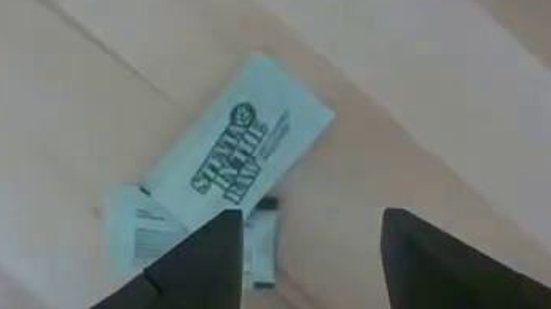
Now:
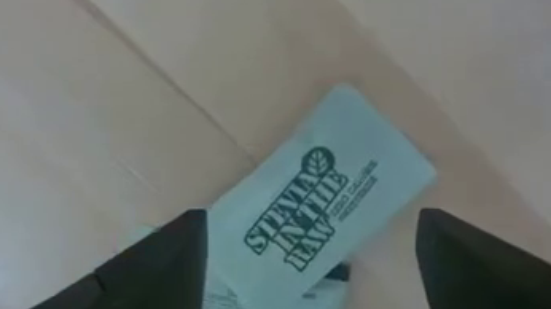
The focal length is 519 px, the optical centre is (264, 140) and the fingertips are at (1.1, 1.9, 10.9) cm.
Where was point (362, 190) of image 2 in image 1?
[279, 134]
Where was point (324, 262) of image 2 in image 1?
[254, 194]
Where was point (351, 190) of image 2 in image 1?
[270, 135]
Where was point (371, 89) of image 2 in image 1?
[279, 54]
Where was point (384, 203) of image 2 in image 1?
[297, 142]
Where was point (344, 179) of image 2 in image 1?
[265, 127]
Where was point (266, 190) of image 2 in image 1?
[204, 141]
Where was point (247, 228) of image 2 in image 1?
[193, 174]
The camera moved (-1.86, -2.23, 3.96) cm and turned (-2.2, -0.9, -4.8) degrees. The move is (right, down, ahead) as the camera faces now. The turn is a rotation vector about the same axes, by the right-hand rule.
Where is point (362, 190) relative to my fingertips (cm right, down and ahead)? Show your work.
Same point in image 1: (279, 134)
Lens distortion: small
With the camera's turn undone = (279, 134) rotated by (2.2, 0.9, 4.8) degrees = (288, 116)
Parallax in x = 288 − 362 = -74 px
Pixels from centre = 288 − 264 = 24 px
Depth = (focal length × move right − pixels from centre × move ahead) / parallax = (519 × (-1.86) − 24 × 3.96) / (-74) = (-965.34 − 95.04) / (-74) = -1060.38 / (-74) = 14.3 cm
Right of the camera = (x − centre x) × depth / focal length = (362 − 264) × 14.3 / 519 = 2.7 cm
Down from the camera = (y − centre y) × depth / focal length = (190 − 140) × 14.3 / 519 = 1.4 cm
Offset = (right, down, depth) − fingertips = (2.7, 1.4, 14.3) − (1.1, 1.9, 10.9) = (1.6, -0.5, 3.4) cm
Between the fingers? no
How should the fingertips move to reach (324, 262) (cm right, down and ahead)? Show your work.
Same point in image 1: (254, 194)
Lens distortion: small
With the camera's turn undone = (254, 194) rotated by (2.2, 0.9, 4.8) degrees = (259, 173)
Parallax in y = 173 − 262 = -89 px
Pixels from centre = 173 − 140 = 33 px
Depth = (focal length × move down − pixels from centre × move ahead) / parallax = (519 × (-2.23) − 33 × 3.96) / (-89) = (-1157.37 − 130.68) / (-89) = -1288.05 / (-89) = 14.5 cm
Right of the camera = (x − centre x) × depth / focal length = (324 − 264) × 14.5 / 519 = 1.7 cm
Down from the camera = (y − centre y) × depth / focal length = (262 − 140) × 14.5 / 519 = 3.4 cm
Offset = (right, down, depth) − fingertips = (1.7, 3.4, 14.5) − (1.1, 1.9, 10.9) = (0.6, 1.5, 3.6) cm
Between the fingers? no
